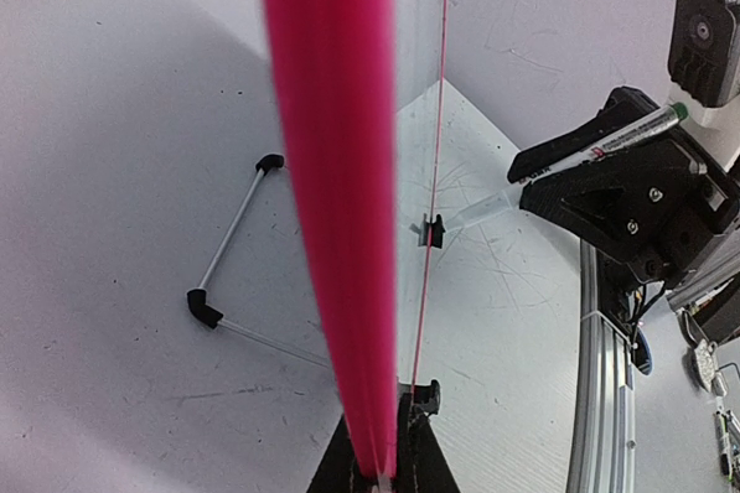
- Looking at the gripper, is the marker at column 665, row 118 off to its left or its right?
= right
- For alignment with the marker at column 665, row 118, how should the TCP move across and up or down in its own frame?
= Right: 5.0 in, then up: 2.1 in.
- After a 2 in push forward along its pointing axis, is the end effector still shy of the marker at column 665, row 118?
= Yep.
